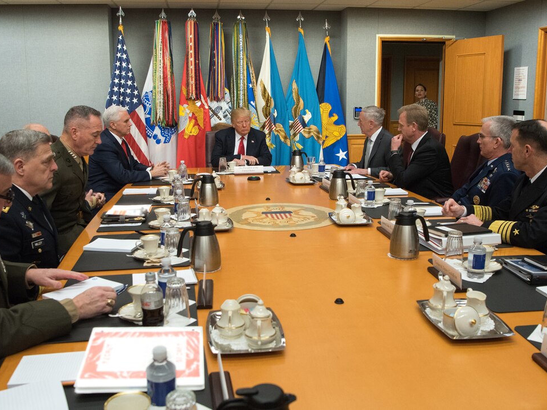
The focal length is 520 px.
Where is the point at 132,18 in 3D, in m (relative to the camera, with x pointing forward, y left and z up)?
(6.68, 1.81, 2.39)

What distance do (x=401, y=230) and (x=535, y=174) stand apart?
0.97m

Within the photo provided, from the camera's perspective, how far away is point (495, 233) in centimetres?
239

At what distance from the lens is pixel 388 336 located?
4.85 feet

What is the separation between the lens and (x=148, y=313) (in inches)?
57.0

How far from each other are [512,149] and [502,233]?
1.82 feet

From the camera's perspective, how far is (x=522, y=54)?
21.4ft

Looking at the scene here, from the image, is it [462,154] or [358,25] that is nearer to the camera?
[462,154]

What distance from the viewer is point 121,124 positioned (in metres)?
4.36

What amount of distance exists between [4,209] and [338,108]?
17.8ft

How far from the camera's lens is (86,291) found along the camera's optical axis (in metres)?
1.60

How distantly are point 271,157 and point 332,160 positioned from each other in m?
1.73

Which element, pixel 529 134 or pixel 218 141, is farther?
pixel 218 141

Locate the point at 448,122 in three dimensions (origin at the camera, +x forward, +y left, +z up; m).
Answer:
(7.36, -2.45, 1.16)

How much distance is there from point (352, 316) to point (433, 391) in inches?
17.3

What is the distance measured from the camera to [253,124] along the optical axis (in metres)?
6.75

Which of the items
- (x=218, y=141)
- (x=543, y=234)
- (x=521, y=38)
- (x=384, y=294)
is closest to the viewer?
(x=384, y=294)

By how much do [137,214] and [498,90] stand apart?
5.34 metres

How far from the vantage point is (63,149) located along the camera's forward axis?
3.36m

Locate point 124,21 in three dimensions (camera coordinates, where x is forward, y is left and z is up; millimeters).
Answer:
(6678, 1910, 2353)

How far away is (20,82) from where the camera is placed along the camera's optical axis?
644 centimetres

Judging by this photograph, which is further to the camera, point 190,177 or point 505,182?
point 190,177

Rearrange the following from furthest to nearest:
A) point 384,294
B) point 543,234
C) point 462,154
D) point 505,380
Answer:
point 462,154 > point 543,234 > point 384,294 > point 505,380
